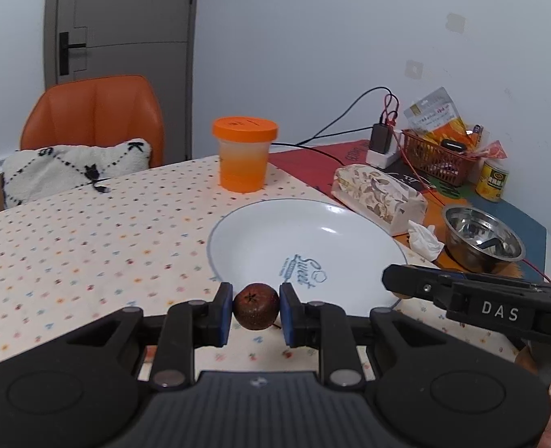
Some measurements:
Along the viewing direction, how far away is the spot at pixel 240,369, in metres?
0.22
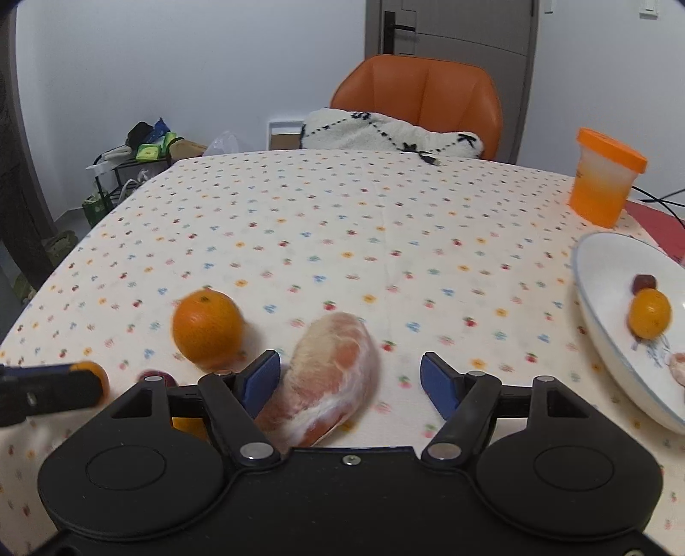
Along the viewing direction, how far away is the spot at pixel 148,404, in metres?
0.07
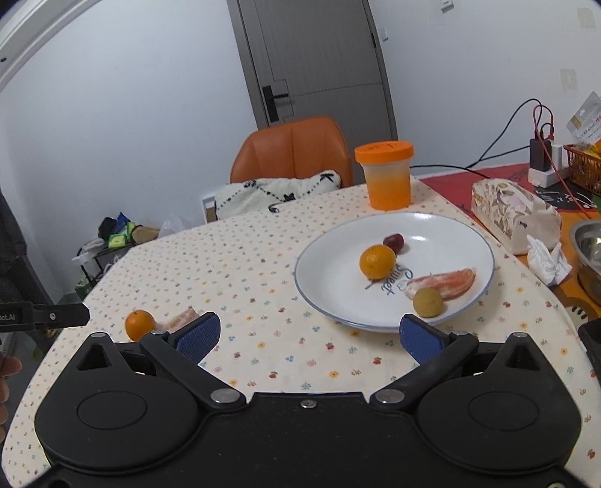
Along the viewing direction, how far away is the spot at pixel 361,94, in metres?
1.57
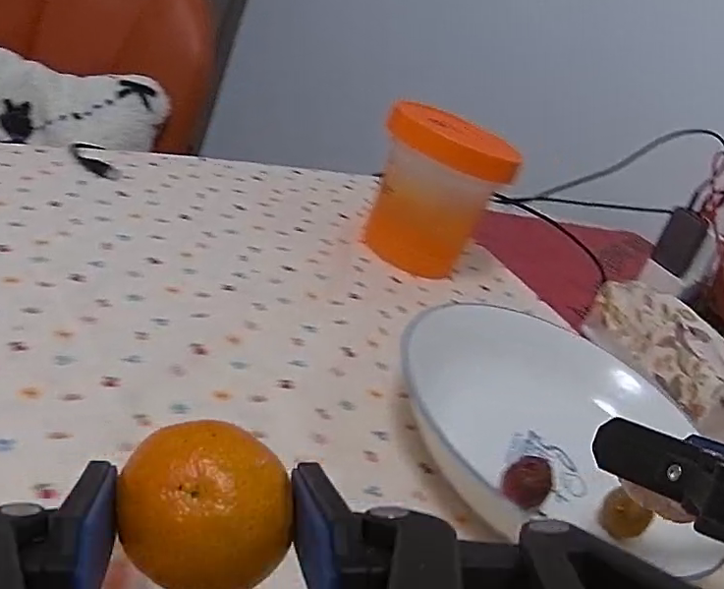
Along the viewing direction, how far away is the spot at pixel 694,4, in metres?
0.93
